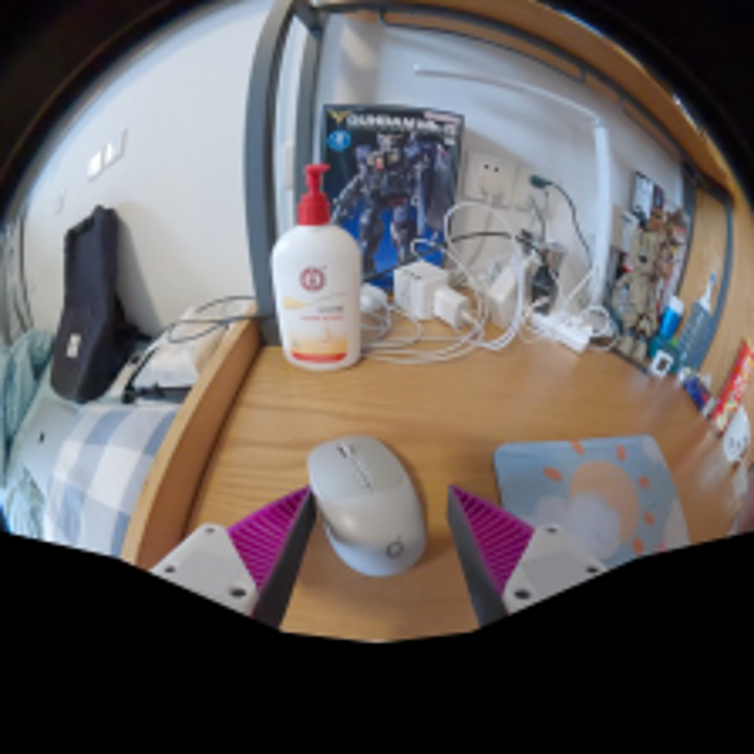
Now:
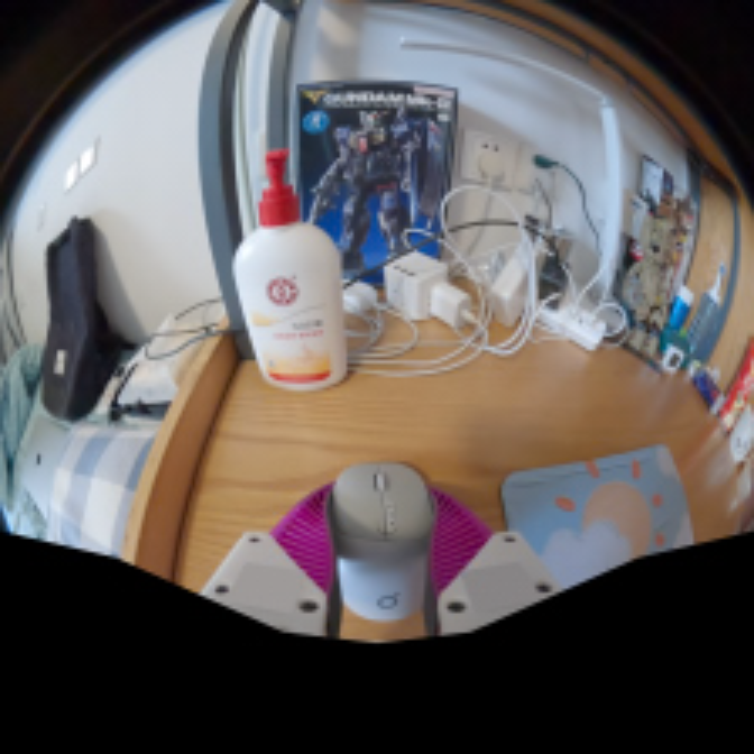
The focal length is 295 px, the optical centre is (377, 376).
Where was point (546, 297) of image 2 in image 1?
[536, 301]
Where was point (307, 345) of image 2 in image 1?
[329, 327]
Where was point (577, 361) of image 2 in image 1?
[565, 360]
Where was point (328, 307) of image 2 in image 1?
[348, 297]
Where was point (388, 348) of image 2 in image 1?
[396, 340]
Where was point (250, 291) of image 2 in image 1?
[285, 277]
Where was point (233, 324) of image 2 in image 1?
[261, 311]
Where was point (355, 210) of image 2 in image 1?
[370, 221]
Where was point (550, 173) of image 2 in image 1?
[544, 192]
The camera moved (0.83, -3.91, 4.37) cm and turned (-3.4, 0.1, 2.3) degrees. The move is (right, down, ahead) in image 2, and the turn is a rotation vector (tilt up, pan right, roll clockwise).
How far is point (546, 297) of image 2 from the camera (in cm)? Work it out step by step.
In image 1: (536, 301)
Lens distortion: too large to triangulate
Depth ≈ 36.1 cm
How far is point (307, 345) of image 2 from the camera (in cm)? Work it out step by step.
In image 1: (329, 327)
Lens distortion: small
Corrected for the turn = (329, 327) rotated by (3.4, -0.1, -2.3) degrees = (326, 311)
Parallax in y = 311 - 345 = -34 px
Pixels from centre = 311 - 376 = -65 px
Depth = (focal length · move down - pixels from centre · move ahead) / parallax = (295 · (-3.91) - (-65) · 4.37) / (-34) = (-1153.45 - (-284.05)) / (-34) = -869.4 / (-34) = 25.6 cm
